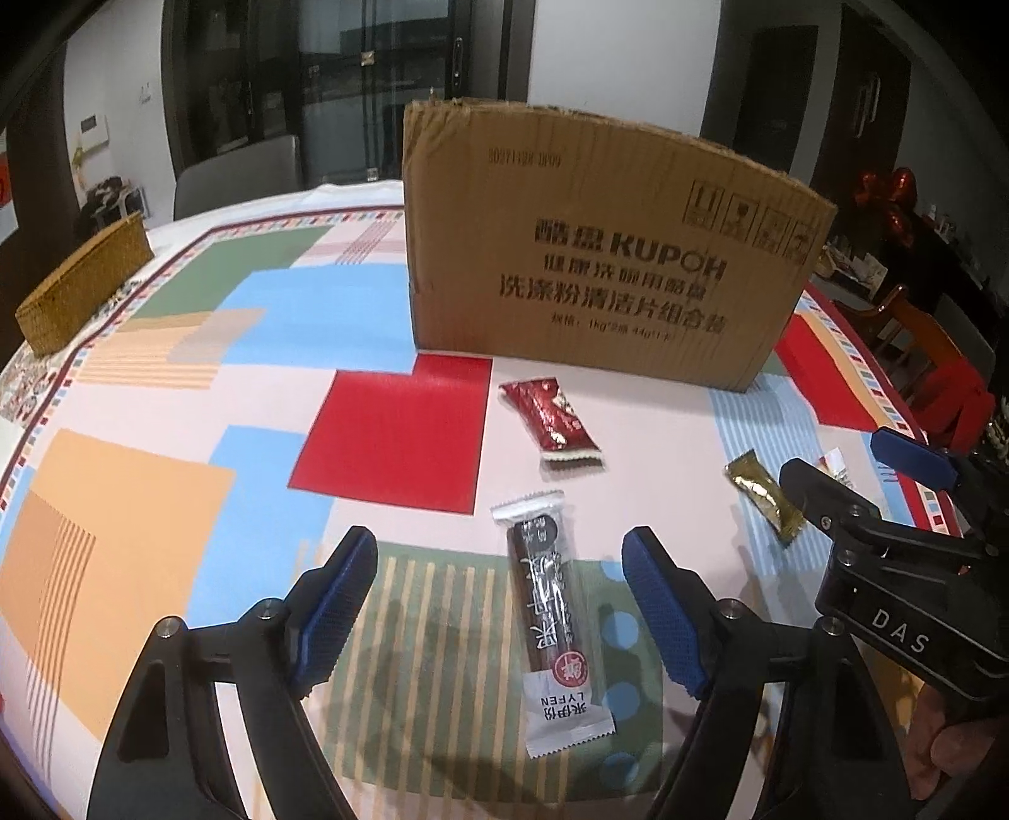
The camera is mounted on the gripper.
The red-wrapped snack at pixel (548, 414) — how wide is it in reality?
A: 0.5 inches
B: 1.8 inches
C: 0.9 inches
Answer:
C
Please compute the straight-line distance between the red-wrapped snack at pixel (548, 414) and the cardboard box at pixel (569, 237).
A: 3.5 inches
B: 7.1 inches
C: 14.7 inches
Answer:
A
